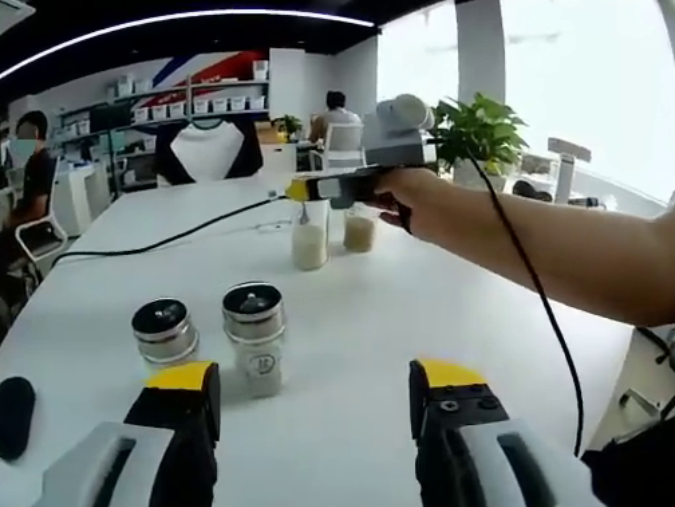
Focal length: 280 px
Q1. What depth does the camera see the surface at (323,57) at (feet)? Round it.
A1. 15

Q2. Please report the distance between the lens and the surface at (359,86). In feet, please. Round it.
A2. 14

Q3. Work out how far the surface at (198,62) is from the camera's viewpoint. In feet, please. Round it.
A3. 13

